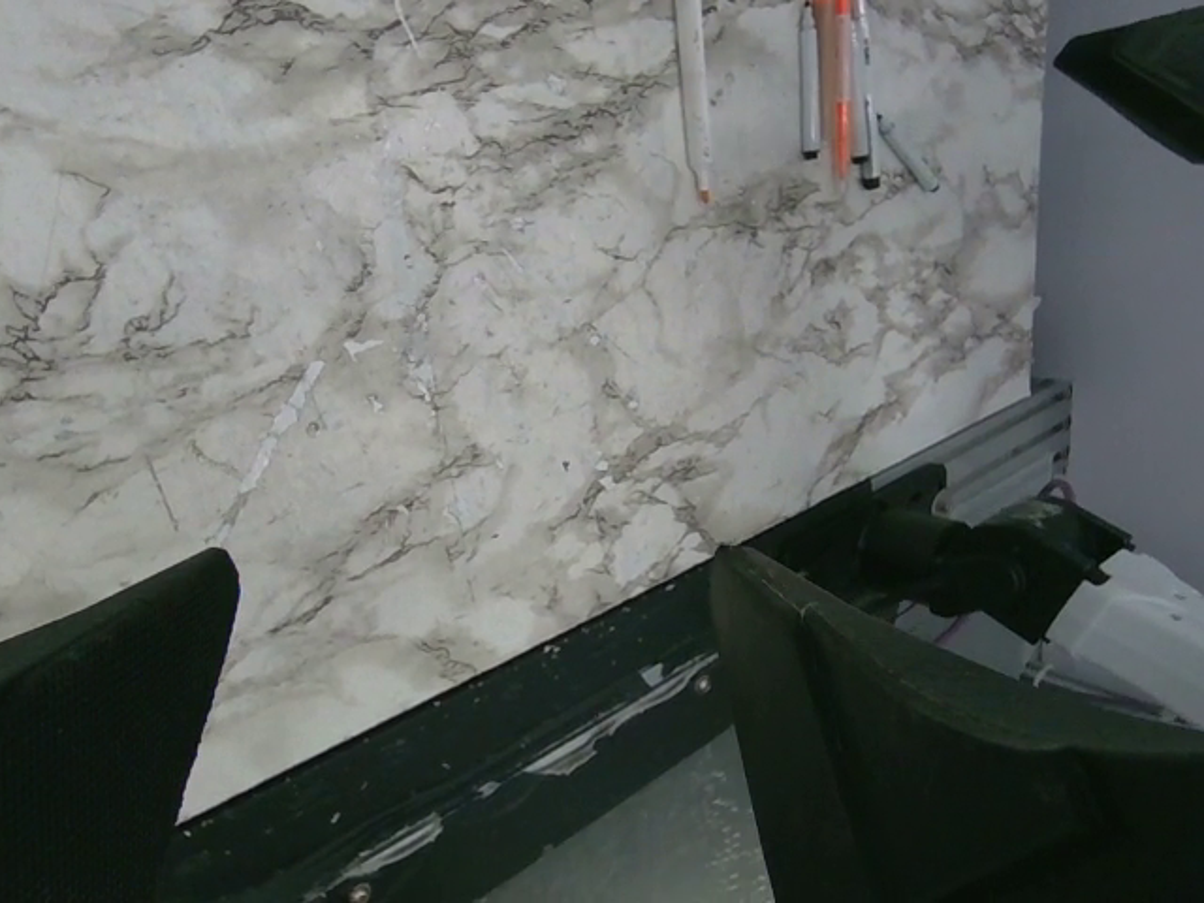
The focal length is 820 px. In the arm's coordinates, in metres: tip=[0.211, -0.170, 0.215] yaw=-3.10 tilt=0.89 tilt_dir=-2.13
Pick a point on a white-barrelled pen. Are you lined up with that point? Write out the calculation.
White-barrelled pen: at (700, 170)
Spot straight below the gripper: (183, 433)
Gap right in the image ≈ 0.269 m
Gap up in the image ≈ 0.121 m
Image right, in the arm's axes = (cos(yaw), sin(yaw)) = (cos(-3.10), sin(-3.10)) = (-0.999, -0.042)
Image up, in the arm's axes = (-sin(yaw), cos(yaw)) = (0.042, -0.999)
Move = gap right · image right + gap up · image up = 0.269 · (-0.999, -0.042) + 0.121 · (0.042, -0.999) = (-0.264, -0.132) m
Goal = tip + move = (0.211, -0.170) + (-0.264, -0.132) = (-0.053, -0.302) m
Distance to move = √((-0.264)² + (-0.132)²) = 0.295 m
Lined up (within 0.02 m)? 0.295 ≥ 0.02, so no
